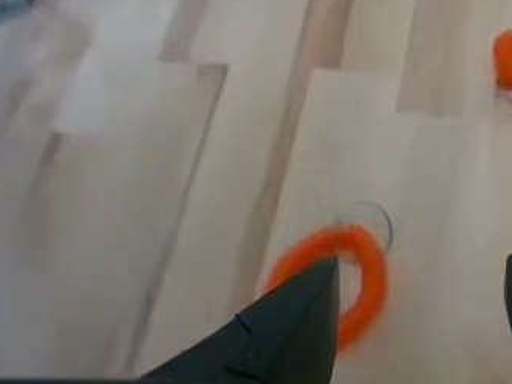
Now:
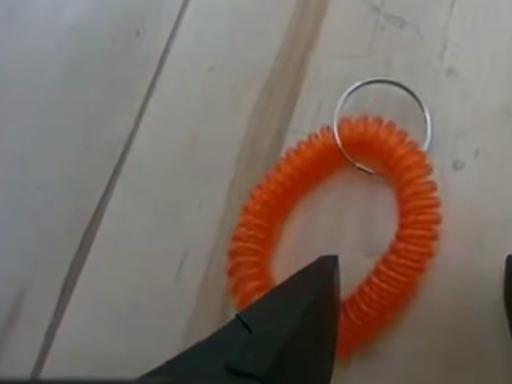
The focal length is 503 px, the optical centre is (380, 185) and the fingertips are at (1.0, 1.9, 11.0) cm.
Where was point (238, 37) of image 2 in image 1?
[239, 162]
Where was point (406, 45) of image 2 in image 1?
[343, 165]
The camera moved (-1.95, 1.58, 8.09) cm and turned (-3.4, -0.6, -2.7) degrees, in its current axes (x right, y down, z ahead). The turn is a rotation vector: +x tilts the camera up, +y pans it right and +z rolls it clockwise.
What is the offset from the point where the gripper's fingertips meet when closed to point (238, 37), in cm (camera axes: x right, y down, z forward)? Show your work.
Match in image 1: (239, 162)
Lens distortion: small
Corrected for the turn = (239, 162) rotated by (3.4, 0.6, 2.7) degrees = (246, 126)
Disparity in y = 126 - 37 = 89 px
Pixels from centre = 126 - 185 = -59 px
Depth = (focal length × move down - pixels from centre × move ahead) / disparity = (503 × 1.58 - (-59) × 8.09) / 89 = (794.74 - (-477.31)) / 89 = 1272.05 / 89 = 14.3 cm
Right of the camera = (x - centre x) × depth / focal length = (238 - 380) × 14.3 / 503 = -4.0 cm
Down from the camera = (y - centre y) × depth / focal length = (37 - 185) × 14.3 / 503 = -4.2 cm
Offset = (right, down, depth) - fingertips = (-4.0, -4.2, 14.3) - (1.0, 1.9, 11.0) = (-5.0, -6.1, 3.3) cm
Between the fingers? no
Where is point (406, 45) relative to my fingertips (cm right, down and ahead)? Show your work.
Match in image 1: (343, 165)
Lens distortion: small
Corrected for the turn = (343, 165) rotated by (3.4, 0.6, 2.7) degrees = (350, 133)
Disparity in y = 133 - 45 = 88 px
Pixels from centre = 133 - 185 = -52 px
Depth = (focal length × move down - pixels from centre × move ahead) / disparity = (503 × 1.58 - (-52) × 8.09) / 88 = (794.74 - (-420.68)) / 88 = 1215.42 / 88 = 13.8 cm
Right of the camera = (x - centre x) × depth / focal length = (406 - 380) × 13.8 / 503 = 0.7 cm
Down from the camera = (y - centre y) × depth / focal length = (45 - 185) × 13.8 / 503 = -3.8 cm
Offset = (right, down, depth) - fingertips = (0.7, -3.8, 13.8) - (1.0, 1.9, 11.0) = (-0.3, -5.7, 2.8) cm
Between the fingers? no
